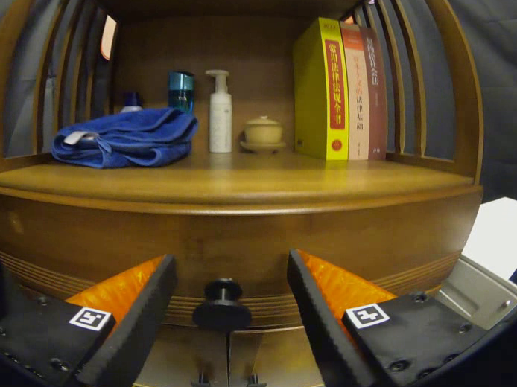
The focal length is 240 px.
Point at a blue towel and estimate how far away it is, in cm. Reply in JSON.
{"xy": [132, 138], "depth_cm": 27.1}
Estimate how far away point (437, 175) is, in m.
0.204
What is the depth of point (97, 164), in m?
0.258
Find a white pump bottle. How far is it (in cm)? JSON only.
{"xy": [221, 101], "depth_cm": 46.7}
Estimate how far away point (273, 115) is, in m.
0.518
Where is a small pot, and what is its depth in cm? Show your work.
Position in the image: (264, 129)
Edges: (244, 130), (281, 130)
Apparent size = 281 - 244 = 37 px
True size: about 6.9 cm
Distance from the camera = focal length * true size / apparent size = 240 * 6.9 / 37 = 44.8 cm
